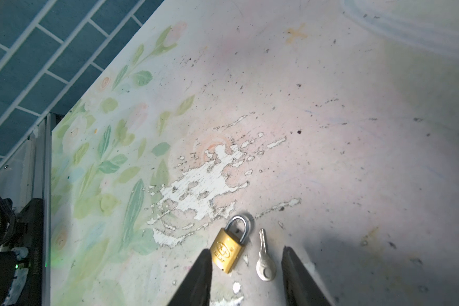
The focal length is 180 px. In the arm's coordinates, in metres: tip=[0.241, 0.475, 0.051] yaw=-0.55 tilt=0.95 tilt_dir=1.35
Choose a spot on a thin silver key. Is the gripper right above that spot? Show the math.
Thin silver key: at (266, 267)
Going straight down, the gripper lands at: (262, 253)
Error right in the image ≈ 0.002 m
Error up in the image ≈ -0.008 m
Image right, in the arm's axes = (cos(yaw), sin(yaw)) = (cos(-0.55), sin(-0.55)) = (0.853, -0.523)
Image up, in the arm's axes = (-sin(yaw), cos(yaw)) = (0.523, 0.853)
Move = error right × image right + error up × image up = 0.002 × (0.853, -0.523) + (-0.008) × (0.523, 0.853) = (-0.002, -0.008) m
New position = tip + move = (0.241, 0.475) + (-0.002, -0.008) = (0.239, 0.467) m
Length of the move = √((-0.002)² + (-0.008)²) = 0.008 m
Lined up (within 0.02 m)? 0.008 < 0.02, so yes
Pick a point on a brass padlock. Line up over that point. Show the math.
Brass padlock: at (226, 248)
Going straight down, the gripper lands at: (262, 253)
Error right in the image ≈ -0.023 m
Error up in the image ≈ 0.003 m
Image right, in the arm's axes = (cos(yaw), sin(yaw)) = (cos(-0.55), sin(-0.55)) = (0.853, -0.523)
Image up, in the arm's axes = (-sin(yaw), cos(yaw)) = (0.523, 0.853)
Move = error right × image right + error up × image up = -0.023 × (0.853, -0.523) + 0.003 × (0.523, 0.853) = (-0.018, 0.015) m
New position = tip + move = (0.241, 0.475) + (-0.018, 0.015) = (0.223, 0.490) m
Length of the move = √((-0.018)² + 0.015²) = 0.023 m
Lined up to begin with (within 0.02 m)? 0.023 ≥ 0.02, so no
